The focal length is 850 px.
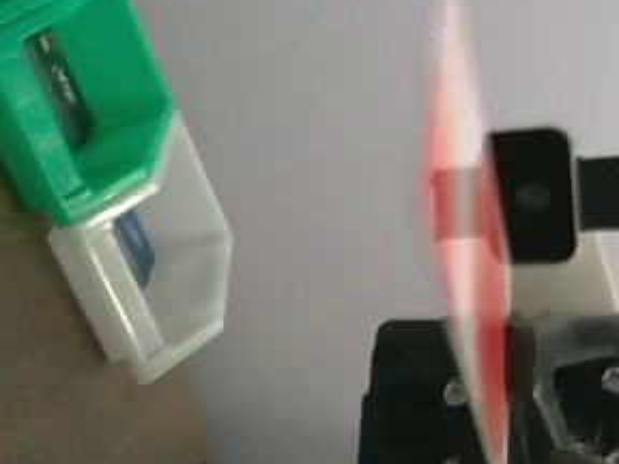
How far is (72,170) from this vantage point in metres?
0.49

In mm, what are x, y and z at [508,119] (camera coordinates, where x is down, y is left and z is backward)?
(-99, -171, -754)

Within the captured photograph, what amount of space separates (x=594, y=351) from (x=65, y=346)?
14.73 inches

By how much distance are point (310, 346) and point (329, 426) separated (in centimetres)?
7.3

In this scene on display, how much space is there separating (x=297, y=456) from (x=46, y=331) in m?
0.35

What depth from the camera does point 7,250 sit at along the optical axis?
1.559 ft

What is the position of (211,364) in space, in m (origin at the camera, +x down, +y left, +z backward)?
(0.122, 0.092, -0.782)

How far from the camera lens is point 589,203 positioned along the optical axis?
0.26 metres

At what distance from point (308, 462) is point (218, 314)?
0.26m

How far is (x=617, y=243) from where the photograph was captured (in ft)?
2.44

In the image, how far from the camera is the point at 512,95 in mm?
754

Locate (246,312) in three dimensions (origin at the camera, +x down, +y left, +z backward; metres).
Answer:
(0.074, 0.060, -0.779)

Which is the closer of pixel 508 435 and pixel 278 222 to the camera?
pixel 508 435

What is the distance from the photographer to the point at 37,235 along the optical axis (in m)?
0.52

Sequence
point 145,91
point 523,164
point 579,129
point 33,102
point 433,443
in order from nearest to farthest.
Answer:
point 433,443 < point 523,164 < point 33,102 < point 145,91 < point 579,129

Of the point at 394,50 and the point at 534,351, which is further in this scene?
the point at 394,50

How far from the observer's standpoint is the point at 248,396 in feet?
2.56

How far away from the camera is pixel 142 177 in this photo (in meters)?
0.52

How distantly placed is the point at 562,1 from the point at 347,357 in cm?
36.4

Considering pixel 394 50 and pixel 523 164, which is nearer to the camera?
pixel 523 164

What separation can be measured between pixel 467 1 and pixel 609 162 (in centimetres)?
53.4

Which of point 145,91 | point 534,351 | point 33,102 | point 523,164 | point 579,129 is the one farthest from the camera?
point 579,129

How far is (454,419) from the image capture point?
23.5cm
